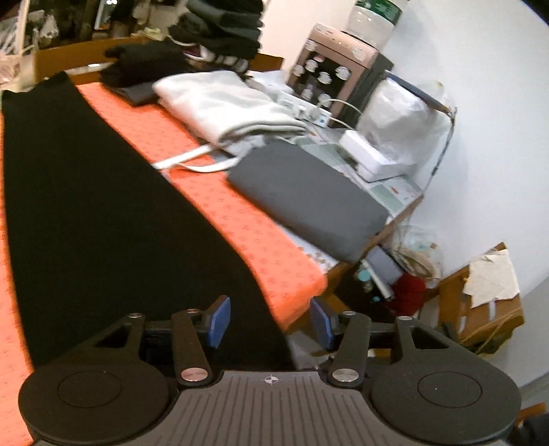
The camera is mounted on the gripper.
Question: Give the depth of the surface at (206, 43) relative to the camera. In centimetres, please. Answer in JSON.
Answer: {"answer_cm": 50.4}

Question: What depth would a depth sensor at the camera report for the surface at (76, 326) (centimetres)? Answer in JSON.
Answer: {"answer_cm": 19.0}

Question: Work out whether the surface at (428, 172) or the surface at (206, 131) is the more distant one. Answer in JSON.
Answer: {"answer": "surface at (428, 172)"}

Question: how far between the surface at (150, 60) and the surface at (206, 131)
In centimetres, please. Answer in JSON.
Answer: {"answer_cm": 29.5}

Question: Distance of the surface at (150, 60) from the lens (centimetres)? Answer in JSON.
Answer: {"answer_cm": 46.5}

